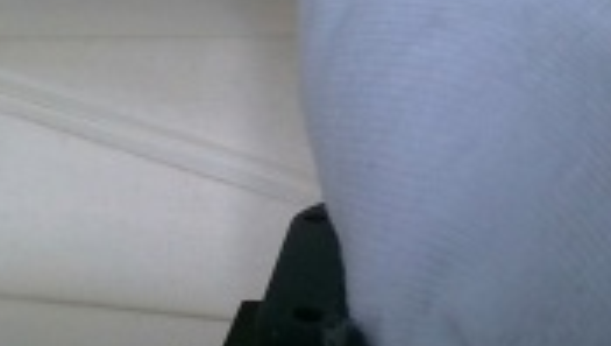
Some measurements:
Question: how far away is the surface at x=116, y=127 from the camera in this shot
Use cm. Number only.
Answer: 27.0

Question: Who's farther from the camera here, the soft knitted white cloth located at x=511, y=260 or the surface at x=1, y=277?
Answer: surface at x=1, y=277

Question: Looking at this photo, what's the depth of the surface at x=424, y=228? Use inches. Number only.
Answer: 3.0

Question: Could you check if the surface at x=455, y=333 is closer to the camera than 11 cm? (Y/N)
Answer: Y

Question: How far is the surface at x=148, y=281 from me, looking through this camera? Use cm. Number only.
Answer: 26.5

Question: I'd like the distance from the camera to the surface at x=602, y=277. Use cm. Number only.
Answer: 7.4

